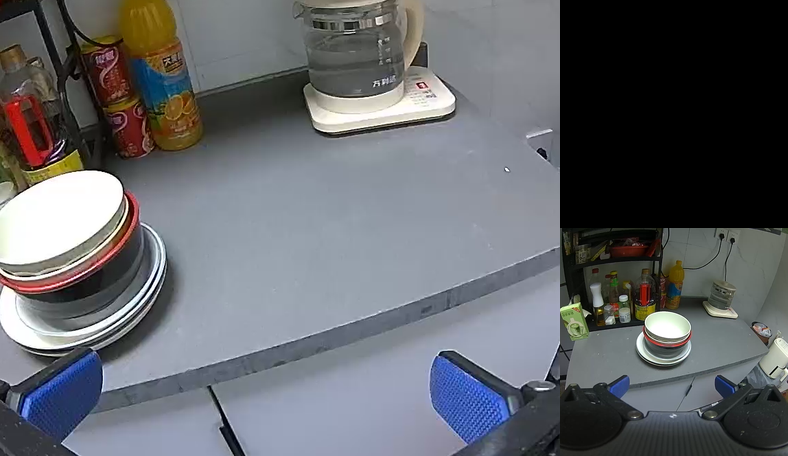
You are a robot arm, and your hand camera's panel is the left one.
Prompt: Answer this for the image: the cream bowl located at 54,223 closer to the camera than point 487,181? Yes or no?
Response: yes

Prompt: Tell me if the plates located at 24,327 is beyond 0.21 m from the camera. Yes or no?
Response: yes

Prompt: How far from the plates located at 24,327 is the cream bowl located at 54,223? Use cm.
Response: 11.4 cm

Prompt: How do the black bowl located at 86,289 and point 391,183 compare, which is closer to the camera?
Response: the black bowl located at 86,289

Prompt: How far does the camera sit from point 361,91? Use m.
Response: 0.670 m

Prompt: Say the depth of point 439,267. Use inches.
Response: 21.1 in

